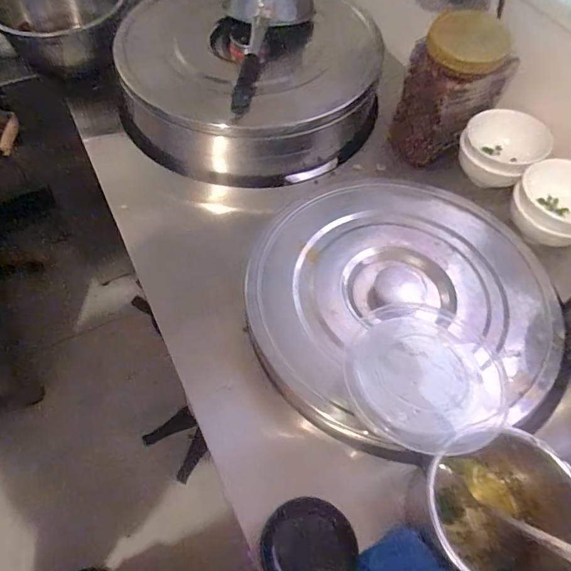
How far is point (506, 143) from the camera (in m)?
0.647
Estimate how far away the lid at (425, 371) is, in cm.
42.5
